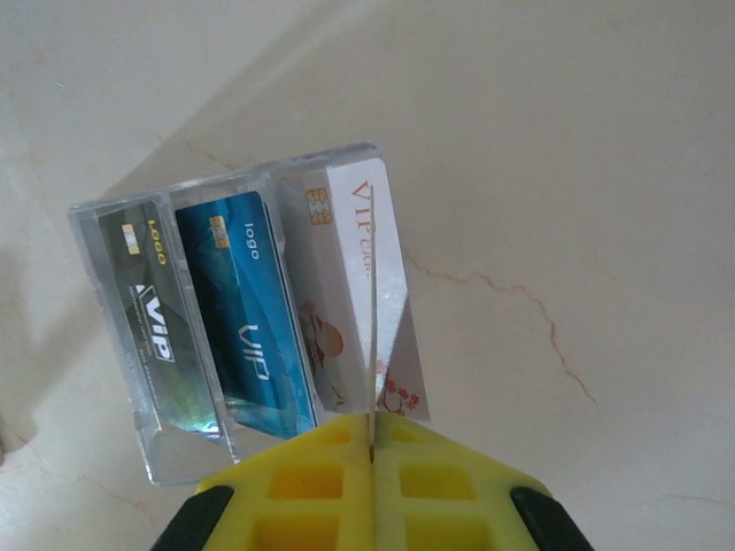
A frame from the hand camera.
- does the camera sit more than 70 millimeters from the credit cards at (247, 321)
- Yes.
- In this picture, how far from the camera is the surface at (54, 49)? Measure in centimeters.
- Roughly 17.3 centimeters.
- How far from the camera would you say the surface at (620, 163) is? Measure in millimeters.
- Roughly 198 millimeters.
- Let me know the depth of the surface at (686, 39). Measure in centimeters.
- Roughly 19.1 centimeters.
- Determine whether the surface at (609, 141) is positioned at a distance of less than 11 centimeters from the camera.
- No.
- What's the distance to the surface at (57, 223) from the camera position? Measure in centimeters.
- Roughly 18.4 centimeters.
